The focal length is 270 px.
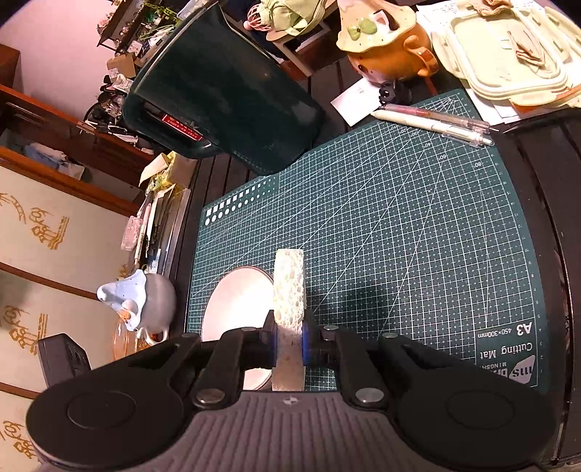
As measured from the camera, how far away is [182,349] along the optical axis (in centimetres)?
7.5

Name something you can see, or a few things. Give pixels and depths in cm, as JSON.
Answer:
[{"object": "sponge", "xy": [289, 291], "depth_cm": 12.5}, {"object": "bowl", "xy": [236, 312], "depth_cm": 24.1}]

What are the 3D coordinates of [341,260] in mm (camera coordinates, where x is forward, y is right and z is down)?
(251, 47, 7)

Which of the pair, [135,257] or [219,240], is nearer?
[219,240]

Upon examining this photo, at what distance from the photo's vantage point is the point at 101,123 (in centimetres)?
158.1

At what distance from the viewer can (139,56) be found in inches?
49.78

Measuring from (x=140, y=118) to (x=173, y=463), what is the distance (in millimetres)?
398

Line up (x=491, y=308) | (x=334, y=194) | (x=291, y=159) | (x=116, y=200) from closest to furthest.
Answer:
(x=491, y=308), (x=334, y=194), (x=291, y=159), (x=116, y=200)

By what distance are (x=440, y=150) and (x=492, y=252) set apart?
10.8 centimetres

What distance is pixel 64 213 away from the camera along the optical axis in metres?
1.30

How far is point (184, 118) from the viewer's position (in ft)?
0.92

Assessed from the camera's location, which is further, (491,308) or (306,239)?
(306,239)

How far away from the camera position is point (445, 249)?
189mm

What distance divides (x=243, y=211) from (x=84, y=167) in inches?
124.51

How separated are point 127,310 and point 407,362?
0.42m

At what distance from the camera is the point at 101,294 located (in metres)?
0.34

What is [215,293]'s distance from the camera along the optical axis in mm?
255

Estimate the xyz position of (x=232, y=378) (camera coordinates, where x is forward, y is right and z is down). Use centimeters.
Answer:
(6.3, -1.5, 3.2)
